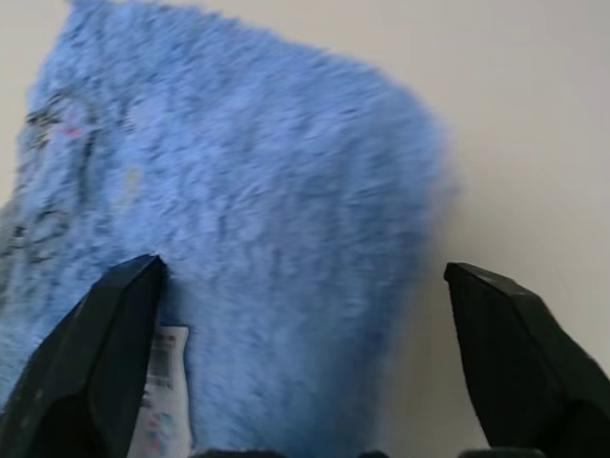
front-most of the spot at <429, 21>, the spot at <128, 191>: the spot at <128, 191>
front-most of the spot at <106, 305>, the spot at <96, 160>: the spot at <106, 305>
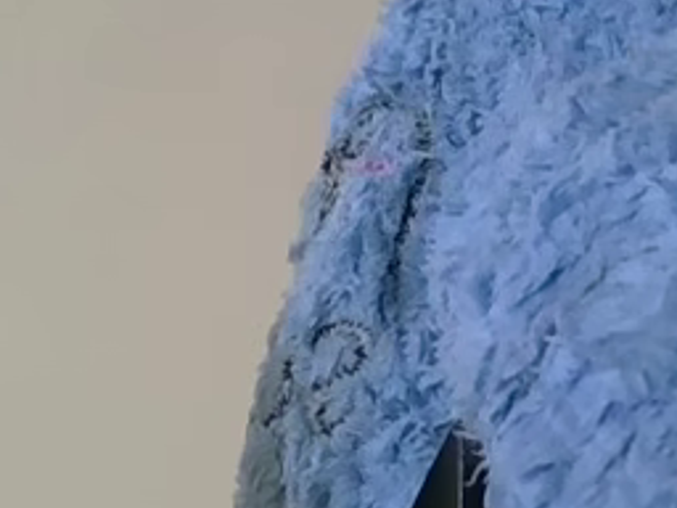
front-most of the spot at <577, 308>, the spot at <522, 38>: the spot at <577, 308>
front-most of the spot at <662, 443>, the spot at <617, 41>: the spot at <662, 443>
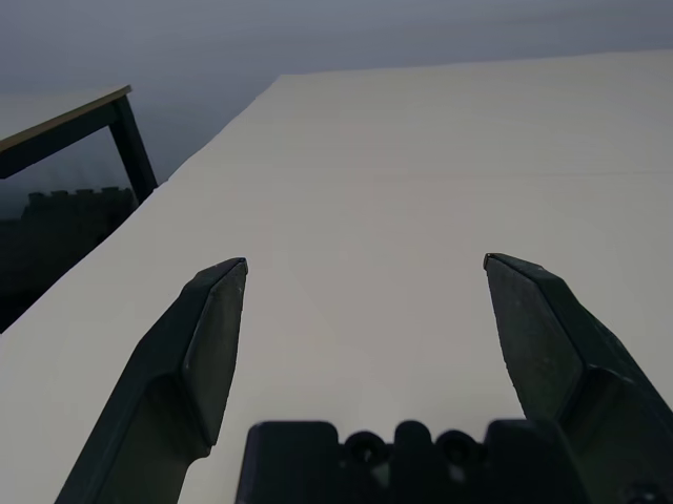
front-most of the spot at <582, 420>, the spot at <519, 305>: the spot at <582, 420>
